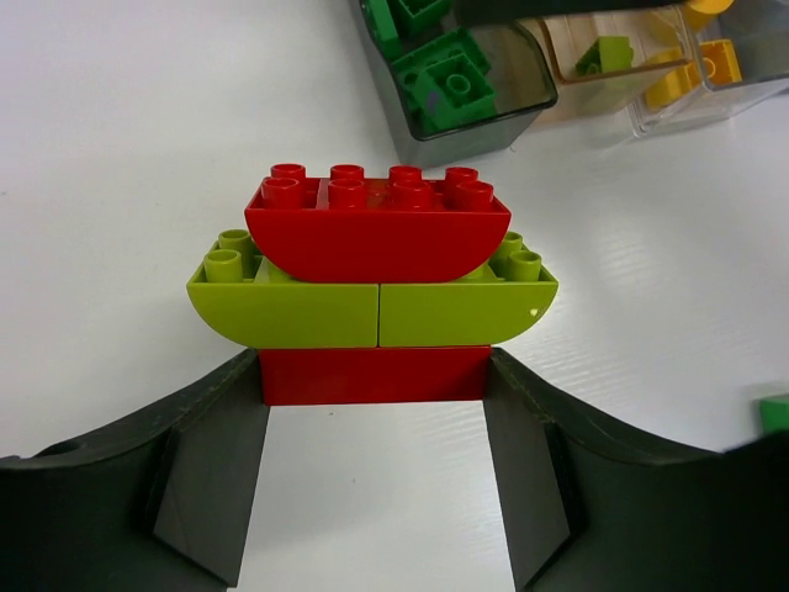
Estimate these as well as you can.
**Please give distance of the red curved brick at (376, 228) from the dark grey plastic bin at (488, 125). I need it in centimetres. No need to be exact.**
Roughly 16 cm

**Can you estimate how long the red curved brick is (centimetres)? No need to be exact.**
Roughly 6 cm

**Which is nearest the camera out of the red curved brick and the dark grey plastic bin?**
The red curved brick

